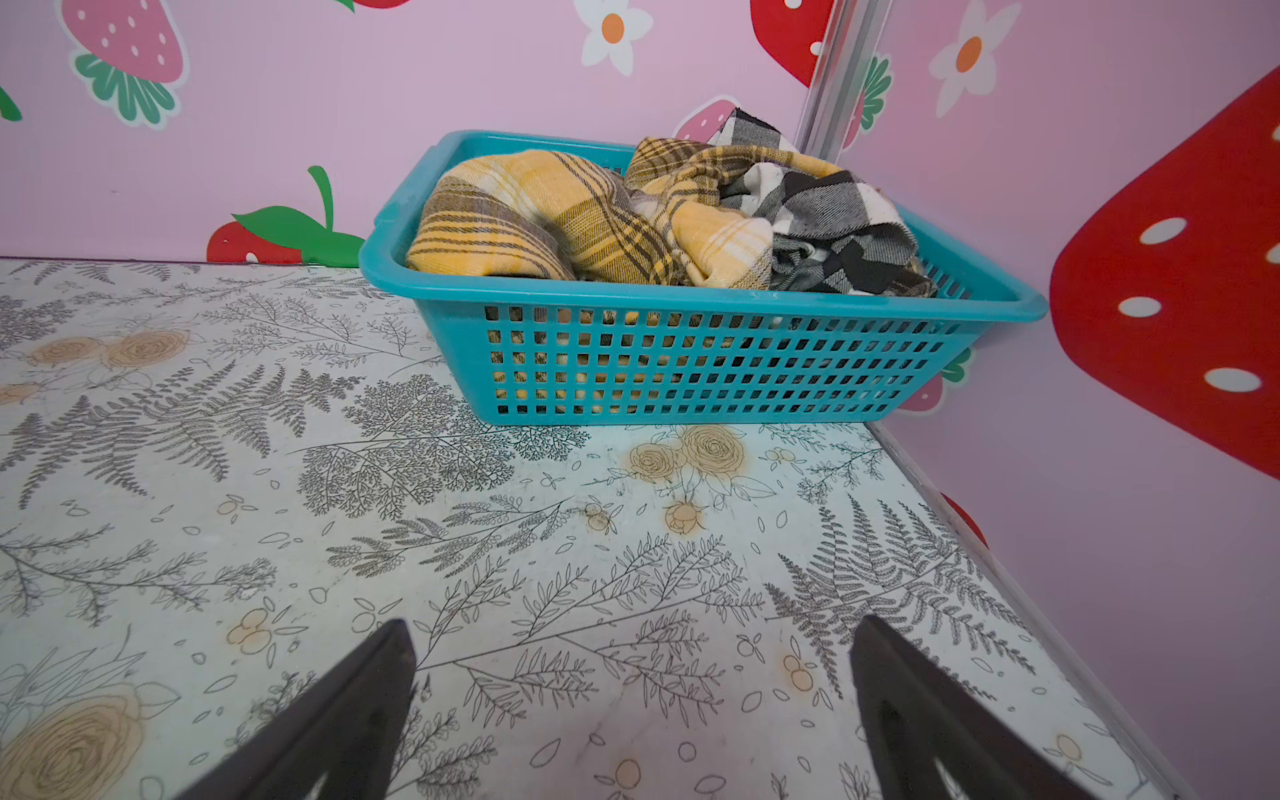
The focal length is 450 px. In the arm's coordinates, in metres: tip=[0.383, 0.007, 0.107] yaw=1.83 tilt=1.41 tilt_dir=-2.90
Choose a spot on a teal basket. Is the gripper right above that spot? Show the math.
Teal basket: at (557, 351)
Spot straight below the gripper: (595, 798)
Gap right in the picture ~ -0.032 m
Gap up in the picture ~ 0.145 m
Picture right, in the arm's axes = (cos(yaw), sin(yaw)) = (cos(1.83), sin(1.83)) = (-0.256, 0.967)
Picture up, in the arm's axes = (-sin(yaw), cos(yaw)) = (-0.967, -0.256)
Move = gap right * picture right + gap up * picture up = -0.032 * (-0.256, 0.967) + 0.145 * (-0.967, -0.256) = (-0.132, -0.068) m
New position = tip + move = (0.383, 0.007) + (-0.132, -0.068) = (0.251, -0.061) m
Length of the move = sqrt((-0.132)**2 + (-0.068)**2) = 0.148 m
Lined up (within 0.02 m)? 0.148 >= 0.02, so no
